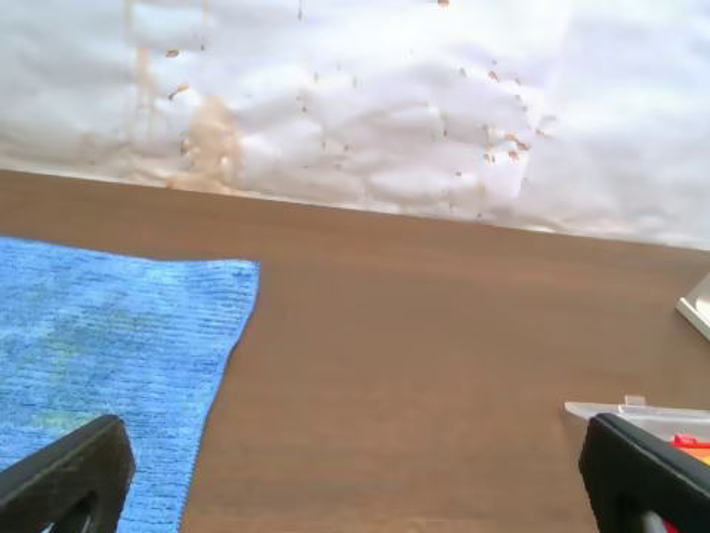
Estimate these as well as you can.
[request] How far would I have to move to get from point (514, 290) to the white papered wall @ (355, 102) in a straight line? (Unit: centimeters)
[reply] Best guess: 27.7 cm.
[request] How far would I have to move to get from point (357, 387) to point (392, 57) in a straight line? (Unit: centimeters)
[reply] Best guess: 37.8 cm.
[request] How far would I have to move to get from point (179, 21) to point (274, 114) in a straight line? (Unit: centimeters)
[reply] Best guess: 13.8 cm.
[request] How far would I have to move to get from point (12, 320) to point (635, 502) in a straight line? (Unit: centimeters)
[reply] Best guess: 40.2 cm.
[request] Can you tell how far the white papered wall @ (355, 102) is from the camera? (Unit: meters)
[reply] Its depth is about 0.560 m.
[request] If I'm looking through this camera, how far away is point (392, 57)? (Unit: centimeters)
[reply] The camera is 54.0 cm from point (392, 57).
